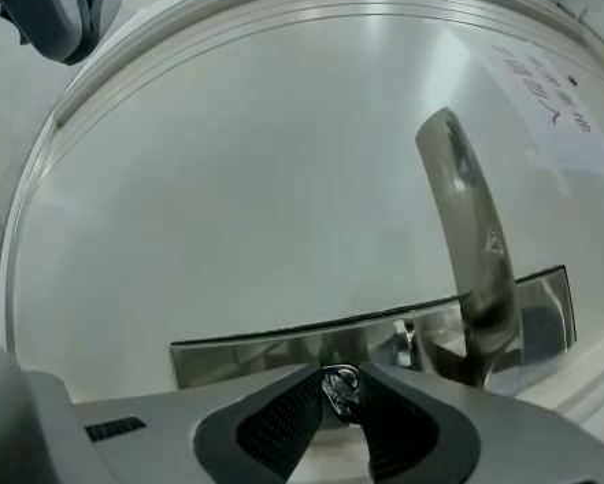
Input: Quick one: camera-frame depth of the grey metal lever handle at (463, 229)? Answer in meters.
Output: 0.066 m.
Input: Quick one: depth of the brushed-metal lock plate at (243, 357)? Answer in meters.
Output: About 0.128 m.
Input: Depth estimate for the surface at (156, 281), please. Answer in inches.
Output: That's 6.6 in.
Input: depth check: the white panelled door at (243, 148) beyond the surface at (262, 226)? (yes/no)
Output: Yes
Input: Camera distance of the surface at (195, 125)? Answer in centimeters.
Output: Estimated at 21.5 cm.
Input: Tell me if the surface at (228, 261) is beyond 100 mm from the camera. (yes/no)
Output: Yes
